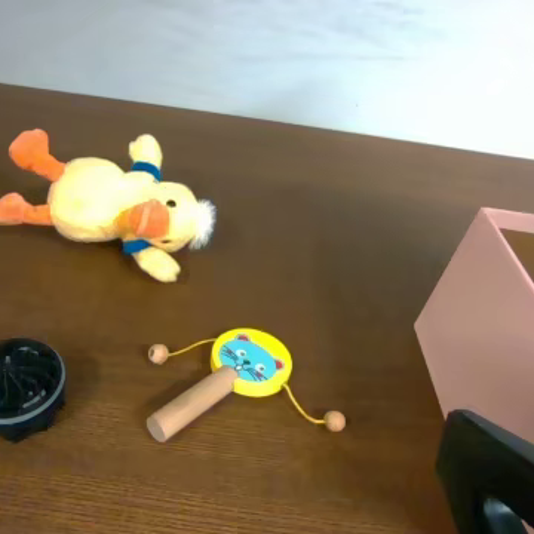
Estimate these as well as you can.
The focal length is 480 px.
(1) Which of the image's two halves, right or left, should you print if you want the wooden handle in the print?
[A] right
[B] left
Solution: B
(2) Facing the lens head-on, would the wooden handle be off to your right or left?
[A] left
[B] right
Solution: B
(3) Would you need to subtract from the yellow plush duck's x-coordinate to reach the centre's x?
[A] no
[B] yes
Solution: A
